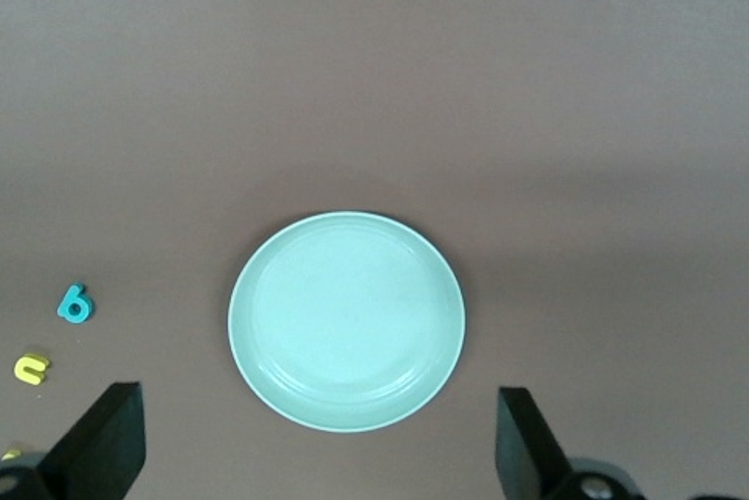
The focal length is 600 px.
Q1. Looking at the picture, what's the actual width of the blue plate @ (346, 322)?
A) 19.8cm
B) 43.4cm
A1. A)

